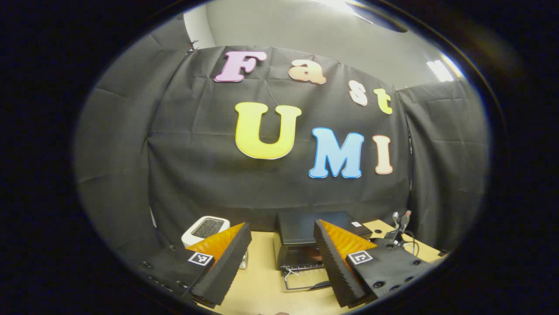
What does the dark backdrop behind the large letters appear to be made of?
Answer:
It appears to be made of fabric.
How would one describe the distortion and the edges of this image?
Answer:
The image has a strong fisheye distortion and is surrounded by a dark, rounded border.
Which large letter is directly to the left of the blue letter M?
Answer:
The yellow letter U
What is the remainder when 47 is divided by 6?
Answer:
The remainder is 5.
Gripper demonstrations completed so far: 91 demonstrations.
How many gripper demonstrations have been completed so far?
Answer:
A total of 91 demonstrations have been completed so far.
Distance of the spot @ (205, 228) from the lens?
Answer:
40.6 centimetres
